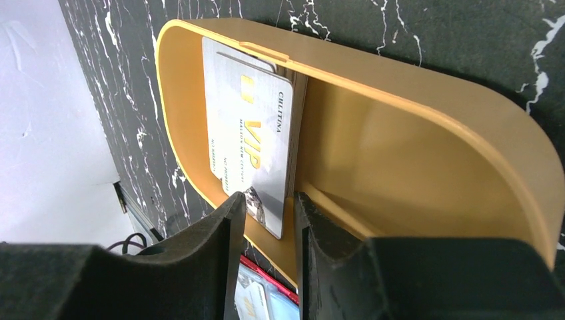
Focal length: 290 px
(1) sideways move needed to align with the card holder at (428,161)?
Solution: 6.2 centimeters right
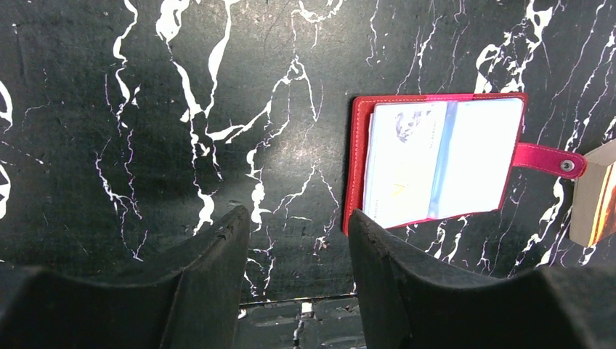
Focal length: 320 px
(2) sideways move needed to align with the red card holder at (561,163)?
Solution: 21.3 centimeters right
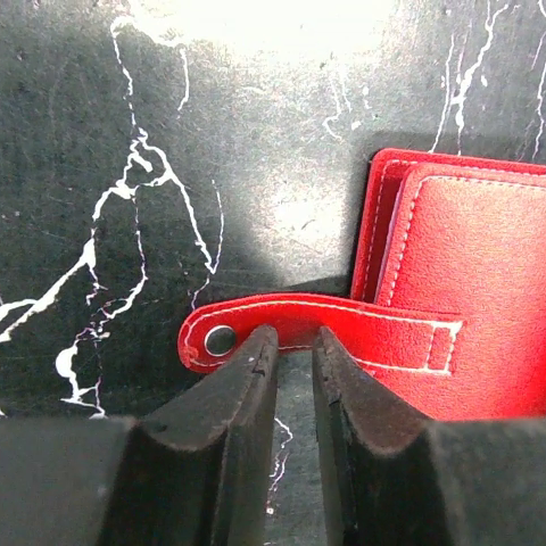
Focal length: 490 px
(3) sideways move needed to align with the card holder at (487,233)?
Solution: 5.3 centimeters right
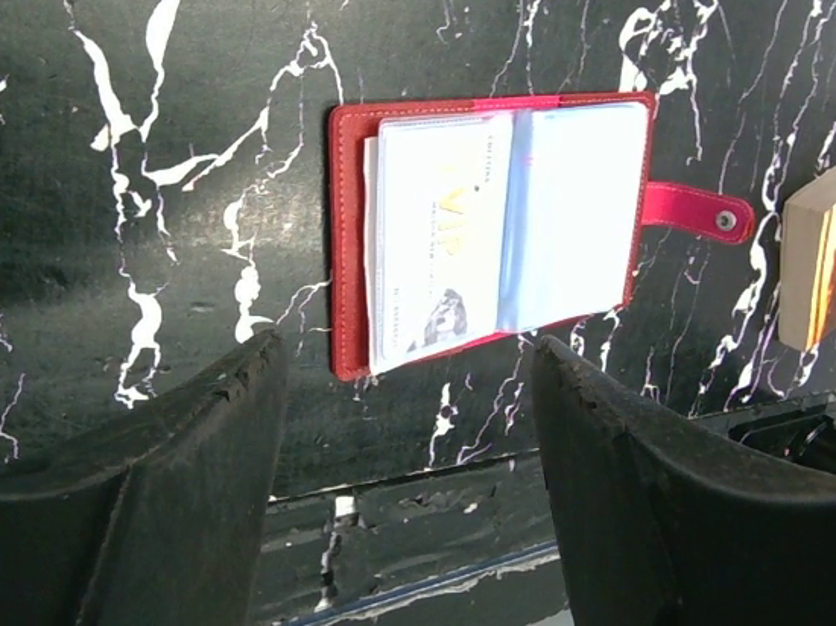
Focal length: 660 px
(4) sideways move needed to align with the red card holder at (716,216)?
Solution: 14.1 centimeters right
